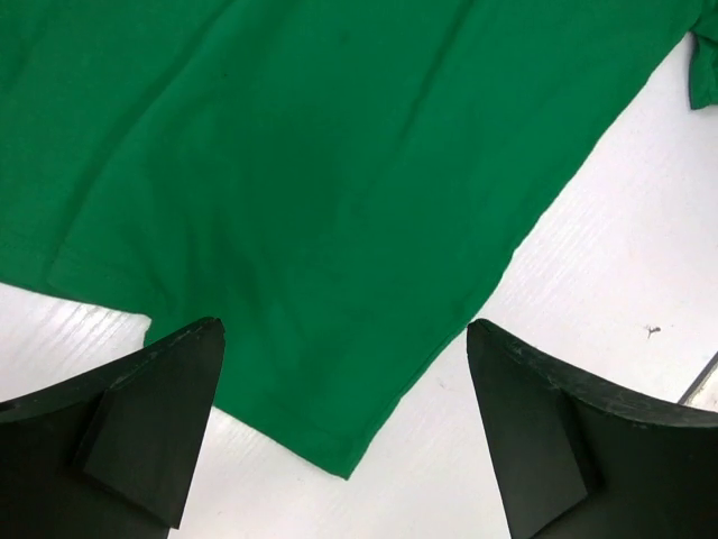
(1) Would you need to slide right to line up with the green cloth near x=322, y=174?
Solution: No
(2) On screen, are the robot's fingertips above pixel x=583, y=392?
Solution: Yes.
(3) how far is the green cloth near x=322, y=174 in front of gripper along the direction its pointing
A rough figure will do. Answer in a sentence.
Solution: In the pointing direction, the distance still to close between the jaws and the green cloth near x=322, y=174 is 0.11 meters.
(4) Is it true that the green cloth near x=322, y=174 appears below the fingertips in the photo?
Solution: No.
